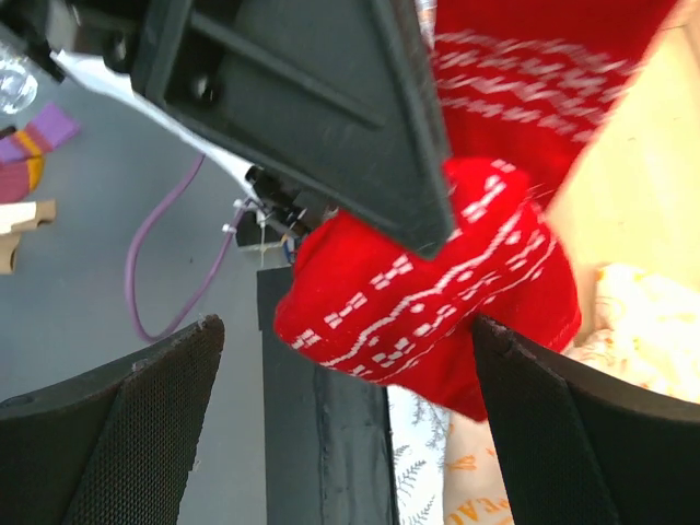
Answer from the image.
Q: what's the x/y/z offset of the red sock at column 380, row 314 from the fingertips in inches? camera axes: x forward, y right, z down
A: (-1.1, 0.4, -0.2)
